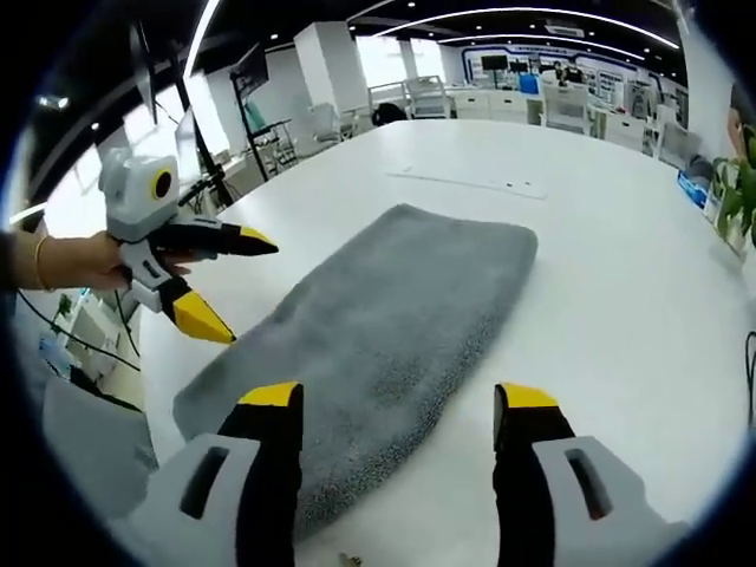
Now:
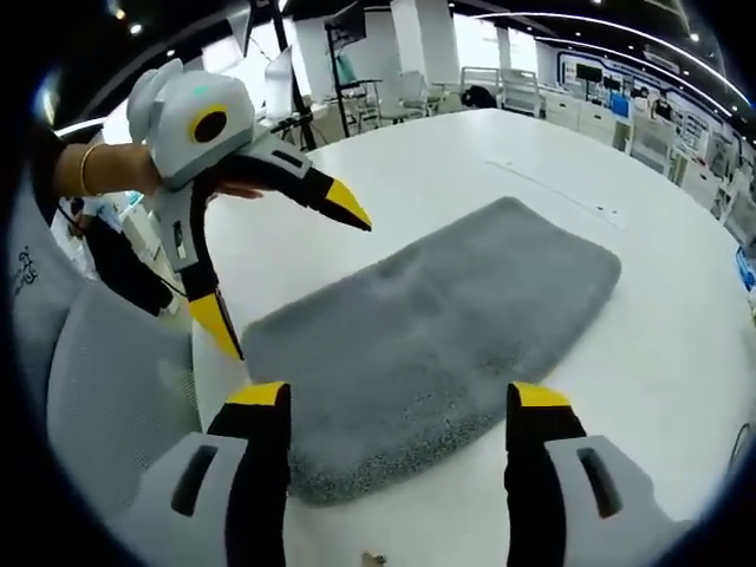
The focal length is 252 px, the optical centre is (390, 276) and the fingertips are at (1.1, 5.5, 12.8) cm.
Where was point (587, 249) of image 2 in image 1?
[492, 232]
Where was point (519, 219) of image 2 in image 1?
[411, 223]
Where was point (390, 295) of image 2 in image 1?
[282, 339]
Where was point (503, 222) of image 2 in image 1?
[394, 232]
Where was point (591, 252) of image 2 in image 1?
[496, 233]
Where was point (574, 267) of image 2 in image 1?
[478, 254]
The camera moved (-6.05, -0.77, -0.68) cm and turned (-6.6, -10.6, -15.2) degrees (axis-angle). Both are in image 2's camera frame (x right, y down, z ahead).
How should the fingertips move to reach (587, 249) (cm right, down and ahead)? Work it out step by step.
Match in image 1: (492, 232)
Lens distortion: too large to triangulate
Depth ~ 20.8 cm
Right of the camera ~ 21.1 cm
Down from the camera ~ -2.9 cm
Offset = (right, down, depth) - fingertips = (21.1, -2.9, 20.8) - (1.1, 5.5, 12.8) = (20.0, -8.4, 8.0) cm
Between the fingers? no
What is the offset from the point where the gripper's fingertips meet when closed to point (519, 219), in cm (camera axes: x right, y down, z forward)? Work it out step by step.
Match in image 1: (411, 223)
Lens distortion: too large to triangulate
Depth ~ 26.4 cm
Right of the camera ~ 15.1 cm
Down from the camera ~ -6.8 cm
Offset = (right, down, depth) - fingertips = (15.1, -6.8, 26.4) - (1.1, 5.5, 12.8) = (14.0, -12.3, 13.6) cm
Between the fingers? no
